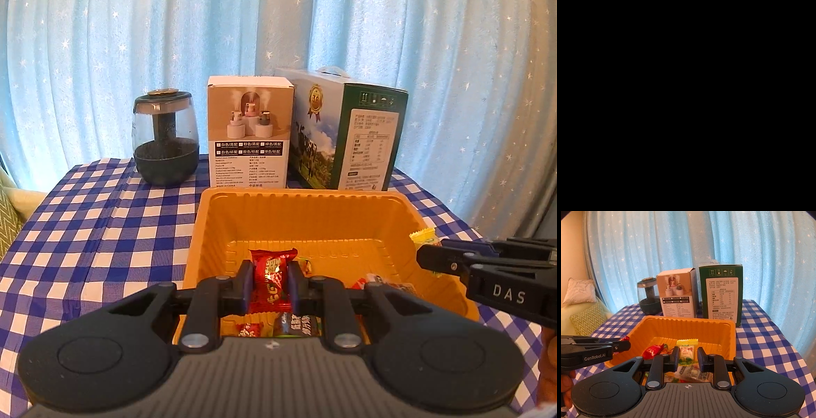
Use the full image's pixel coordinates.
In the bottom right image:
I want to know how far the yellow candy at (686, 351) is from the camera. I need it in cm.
about 13.5 centimeters

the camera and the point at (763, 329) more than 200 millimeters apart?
yes

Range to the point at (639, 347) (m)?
about 0.316 meters

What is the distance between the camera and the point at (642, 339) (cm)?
about 33.3 centimeters

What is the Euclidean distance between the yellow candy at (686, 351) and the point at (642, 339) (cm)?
about 23.8 centimeters

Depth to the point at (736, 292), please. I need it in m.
about 0.320 meters

